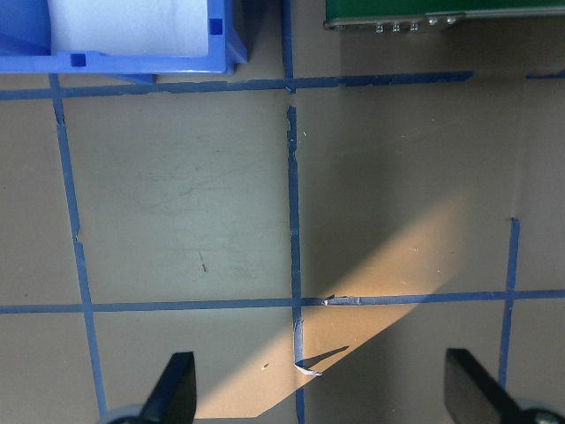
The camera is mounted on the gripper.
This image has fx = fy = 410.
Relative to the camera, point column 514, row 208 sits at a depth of 44 cm.
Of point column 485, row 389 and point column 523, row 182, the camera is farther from point column 523, row 182.
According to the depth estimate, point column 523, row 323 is 47 cm from the camera.
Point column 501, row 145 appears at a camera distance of 43 cm.
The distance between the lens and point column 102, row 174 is 44 cm.
